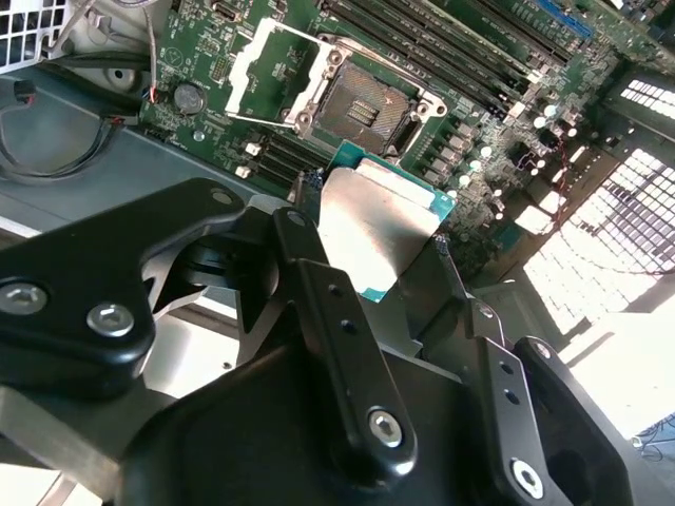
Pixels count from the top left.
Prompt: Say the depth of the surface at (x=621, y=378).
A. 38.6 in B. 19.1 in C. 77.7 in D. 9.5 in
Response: B. 19.1 in

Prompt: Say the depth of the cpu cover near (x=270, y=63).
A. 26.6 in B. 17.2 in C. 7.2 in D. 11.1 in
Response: D. 11.1 in

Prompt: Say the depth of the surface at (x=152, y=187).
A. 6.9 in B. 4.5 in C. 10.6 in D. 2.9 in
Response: C. 10.6 in

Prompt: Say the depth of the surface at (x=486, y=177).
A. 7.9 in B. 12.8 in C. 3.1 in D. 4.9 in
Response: B. 12.8 in

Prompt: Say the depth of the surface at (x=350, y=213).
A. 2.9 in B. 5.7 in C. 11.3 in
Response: B. 5.7 in

